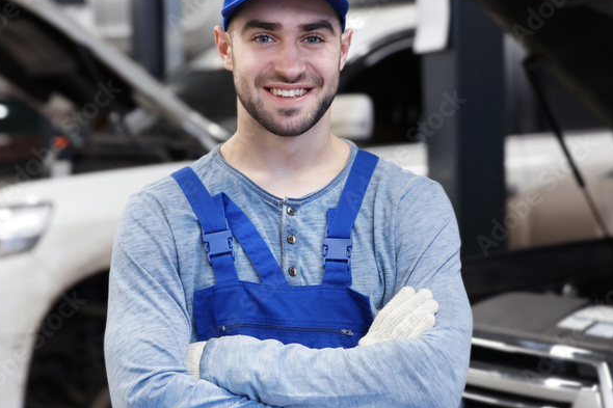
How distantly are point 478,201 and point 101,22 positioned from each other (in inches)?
170

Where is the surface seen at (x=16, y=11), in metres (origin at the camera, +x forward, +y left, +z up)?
(3.86, 1.09, 0.72)

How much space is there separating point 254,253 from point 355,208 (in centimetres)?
16

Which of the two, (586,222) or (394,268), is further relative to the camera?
(586,222)

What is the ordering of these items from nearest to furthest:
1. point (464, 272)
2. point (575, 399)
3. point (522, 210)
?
point (575, 399), point (464, 272), point (522, 210)

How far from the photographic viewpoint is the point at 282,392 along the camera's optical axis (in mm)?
1335

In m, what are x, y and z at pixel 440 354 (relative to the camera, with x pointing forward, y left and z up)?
(1.40, -0.18, -0.20)

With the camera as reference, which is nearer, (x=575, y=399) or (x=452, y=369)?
(x=452, y=369)

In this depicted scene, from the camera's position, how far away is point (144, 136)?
13.7 feet

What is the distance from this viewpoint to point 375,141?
16.7 feet

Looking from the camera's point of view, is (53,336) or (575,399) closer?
(575,399)

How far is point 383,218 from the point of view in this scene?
58.9 inches

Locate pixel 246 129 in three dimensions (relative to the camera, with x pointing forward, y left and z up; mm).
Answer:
(1505, 87, 109)

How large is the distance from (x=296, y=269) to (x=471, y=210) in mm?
2543

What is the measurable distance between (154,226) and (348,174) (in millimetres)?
288

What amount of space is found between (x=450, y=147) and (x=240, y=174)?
244 centimetres

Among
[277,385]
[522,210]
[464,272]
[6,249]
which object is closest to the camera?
[277,385]

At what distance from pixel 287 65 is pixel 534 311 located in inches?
52.3

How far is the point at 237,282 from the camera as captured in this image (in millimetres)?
1417

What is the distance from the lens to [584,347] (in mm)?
2270

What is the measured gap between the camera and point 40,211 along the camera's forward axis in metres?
3.62

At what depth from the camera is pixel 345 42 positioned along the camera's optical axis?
5.08 ft

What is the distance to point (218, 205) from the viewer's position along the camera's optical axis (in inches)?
57.0
